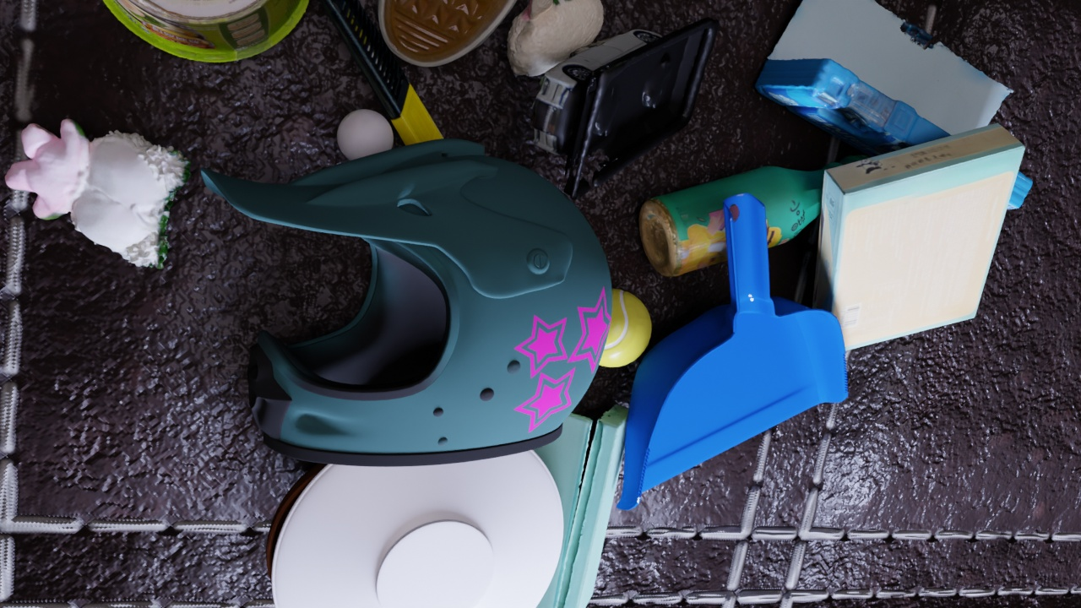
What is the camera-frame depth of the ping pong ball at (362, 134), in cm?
56.4
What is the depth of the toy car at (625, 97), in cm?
56.4
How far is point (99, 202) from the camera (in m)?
0.502
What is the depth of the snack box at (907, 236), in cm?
66.0
